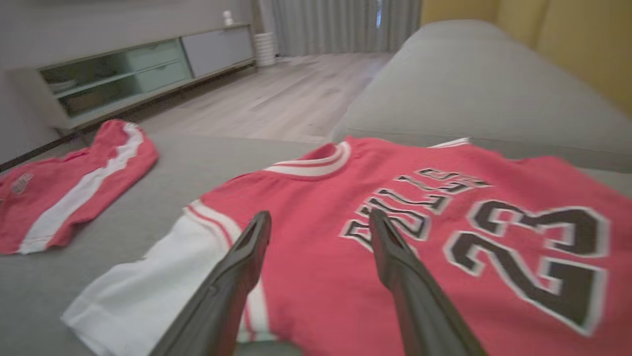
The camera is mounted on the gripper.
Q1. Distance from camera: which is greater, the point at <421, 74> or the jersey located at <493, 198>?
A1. point at <421, 74>

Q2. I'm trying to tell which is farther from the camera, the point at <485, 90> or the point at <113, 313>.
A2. point at <485, 90>

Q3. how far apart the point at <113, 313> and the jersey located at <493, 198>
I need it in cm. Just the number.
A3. 30.8

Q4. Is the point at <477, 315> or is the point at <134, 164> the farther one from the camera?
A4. point at <134, 164>

